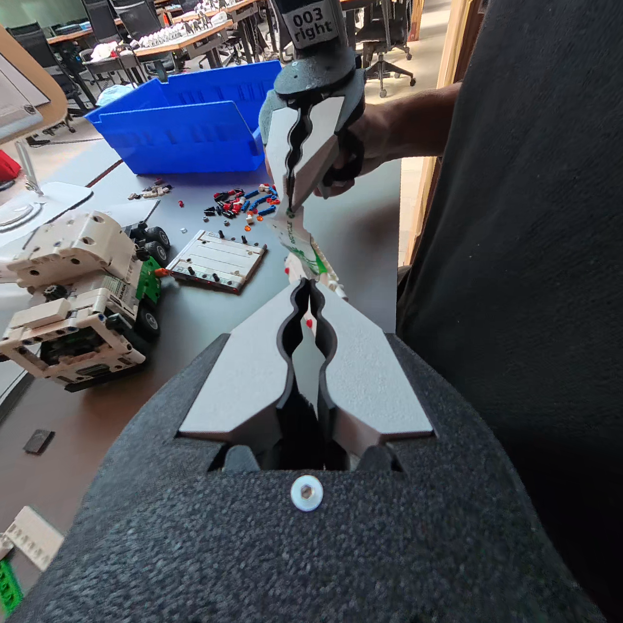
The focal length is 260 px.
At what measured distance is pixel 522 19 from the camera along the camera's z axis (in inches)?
5.66

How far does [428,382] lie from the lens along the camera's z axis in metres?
0.077

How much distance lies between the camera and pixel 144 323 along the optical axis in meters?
0.242

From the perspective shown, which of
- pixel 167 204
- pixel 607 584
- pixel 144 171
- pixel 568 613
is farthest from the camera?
pixel 144 171

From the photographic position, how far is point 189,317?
273mm

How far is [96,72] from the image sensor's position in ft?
7.499

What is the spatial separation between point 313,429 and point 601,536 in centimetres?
14.2

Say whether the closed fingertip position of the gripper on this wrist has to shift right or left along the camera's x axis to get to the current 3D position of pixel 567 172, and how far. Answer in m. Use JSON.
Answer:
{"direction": "right", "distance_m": 0.120}

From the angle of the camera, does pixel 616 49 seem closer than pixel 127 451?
No

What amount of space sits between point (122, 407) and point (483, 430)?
0.263m

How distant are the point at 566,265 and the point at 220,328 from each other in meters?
0.252

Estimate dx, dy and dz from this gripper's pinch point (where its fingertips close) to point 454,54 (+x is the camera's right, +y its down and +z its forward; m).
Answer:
(0.307, -0.537, 0.408)

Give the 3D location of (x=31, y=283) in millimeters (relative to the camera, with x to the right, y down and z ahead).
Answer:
(-228, -23, 213)

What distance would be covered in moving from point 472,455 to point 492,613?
2.7 centimetres

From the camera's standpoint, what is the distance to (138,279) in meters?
0.252

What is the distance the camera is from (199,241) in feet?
1.060

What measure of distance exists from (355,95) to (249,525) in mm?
261

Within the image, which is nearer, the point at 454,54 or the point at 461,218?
the point at 461,218

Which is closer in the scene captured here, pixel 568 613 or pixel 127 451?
pixel 568 613

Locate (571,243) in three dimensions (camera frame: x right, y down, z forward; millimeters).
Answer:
(118, -31, 119)

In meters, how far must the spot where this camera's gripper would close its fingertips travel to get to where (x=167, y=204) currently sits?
0.394

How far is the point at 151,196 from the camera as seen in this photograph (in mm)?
447

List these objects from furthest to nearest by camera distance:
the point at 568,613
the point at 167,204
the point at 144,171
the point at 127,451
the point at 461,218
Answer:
the point at 144,171, the point at 167,204, the point at 461,218, the point at 127,451, the point at 568,613

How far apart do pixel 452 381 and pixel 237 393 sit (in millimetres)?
152

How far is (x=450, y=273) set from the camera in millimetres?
191

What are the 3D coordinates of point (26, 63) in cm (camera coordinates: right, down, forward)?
(-42.9, -37.3, 39.3)

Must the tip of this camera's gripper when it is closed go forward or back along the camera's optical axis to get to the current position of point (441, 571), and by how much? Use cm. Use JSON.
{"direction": "back", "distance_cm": 11.2}
